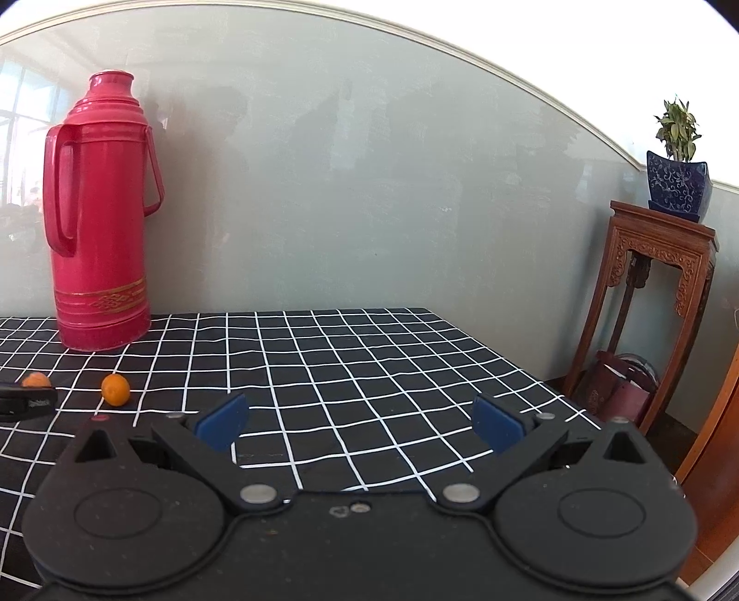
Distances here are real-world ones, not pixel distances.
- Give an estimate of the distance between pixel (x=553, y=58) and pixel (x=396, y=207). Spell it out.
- Sixty-six centimetres.
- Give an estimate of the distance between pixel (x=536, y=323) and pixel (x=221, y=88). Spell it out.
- Ninety centimetres.
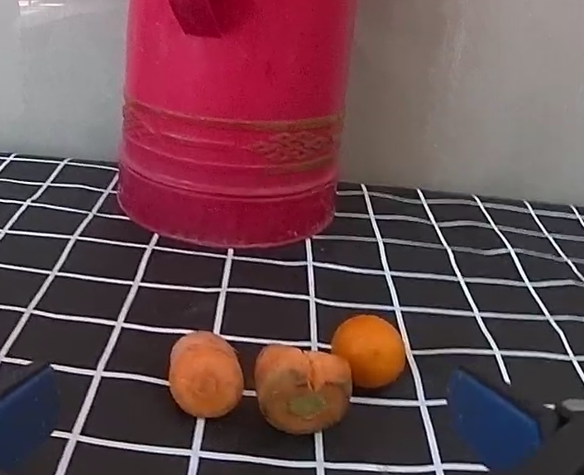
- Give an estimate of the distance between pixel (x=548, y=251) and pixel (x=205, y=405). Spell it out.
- Twenty-nine centimetres.
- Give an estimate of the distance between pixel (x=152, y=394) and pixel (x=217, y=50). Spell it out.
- Eighteen centimetres.
